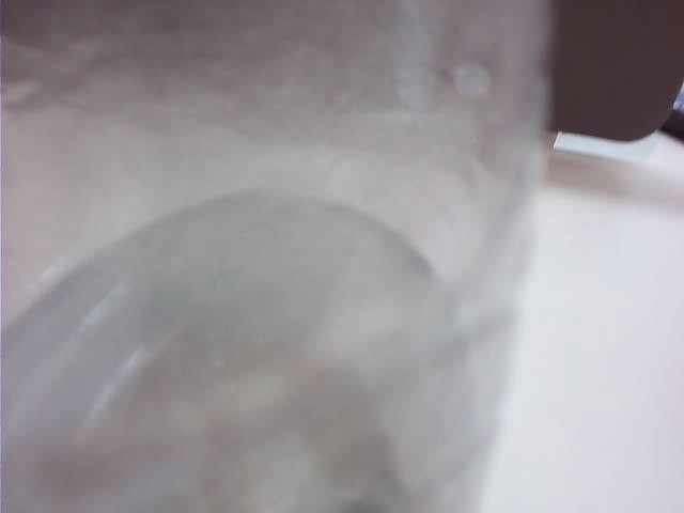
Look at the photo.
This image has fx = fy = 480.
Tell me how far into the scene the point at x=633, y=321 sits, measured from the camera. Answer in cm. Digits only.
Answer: 28.4
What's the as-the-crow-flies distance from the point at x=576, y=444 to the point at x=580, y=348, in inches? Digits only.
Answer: 2.6
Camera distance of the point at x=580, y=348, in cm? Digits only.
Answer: 25.9
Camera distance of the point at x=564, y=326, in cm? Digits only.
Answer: 27.3
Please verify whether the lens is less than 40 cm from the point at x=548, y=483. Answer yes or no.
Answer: Yes.
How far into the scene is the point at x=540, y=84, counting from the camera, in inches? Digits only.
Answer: 18.3
